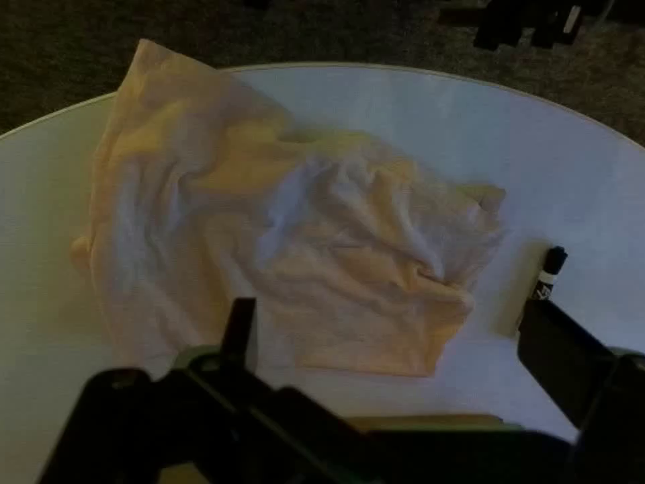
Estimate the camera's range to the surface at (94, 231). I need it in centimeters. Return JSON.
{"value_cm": 45.3}

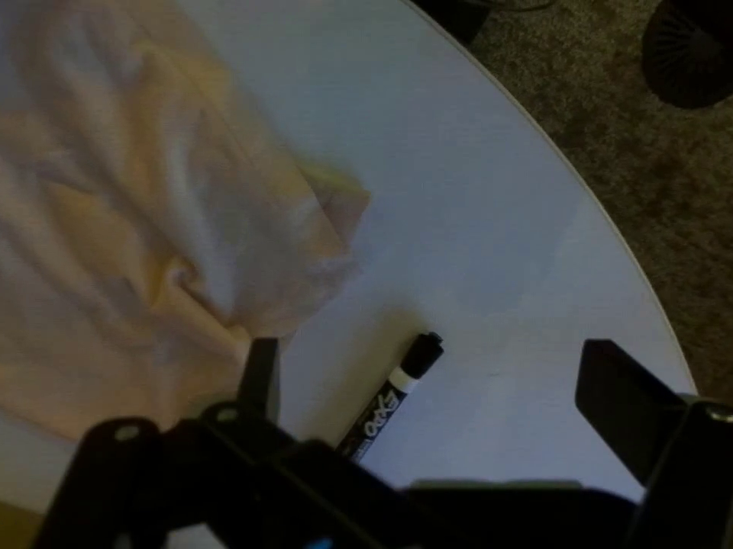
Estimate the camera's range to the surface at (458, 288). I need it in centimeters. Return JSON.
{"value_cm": 34.9}

